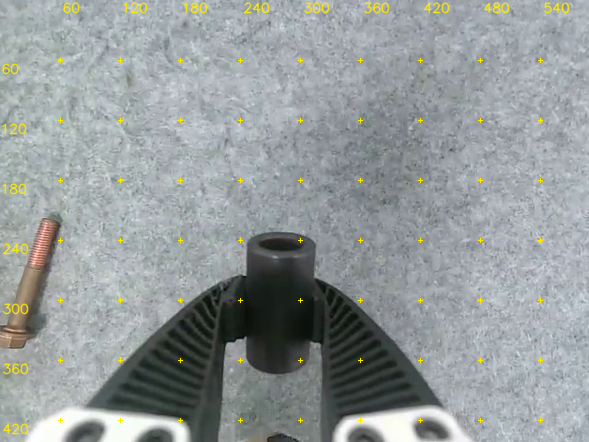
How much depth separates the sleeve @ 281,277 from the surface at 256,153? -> 14.3 cm
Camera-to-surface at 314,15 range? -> 26.9 cm
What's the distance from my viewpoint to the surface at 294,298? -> 12.2 cm
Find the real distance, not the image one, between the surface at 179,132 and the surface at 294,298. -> 17.5 cm
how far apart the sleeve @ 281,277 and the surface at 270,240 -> 1.7 cm
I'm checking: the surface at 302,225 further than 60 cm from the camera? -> no
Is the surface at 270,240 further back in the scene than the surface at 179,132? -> no
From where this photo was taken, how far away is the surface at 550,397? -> 26.4 cm
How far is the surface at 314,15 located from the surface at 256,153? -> 9.8 cm
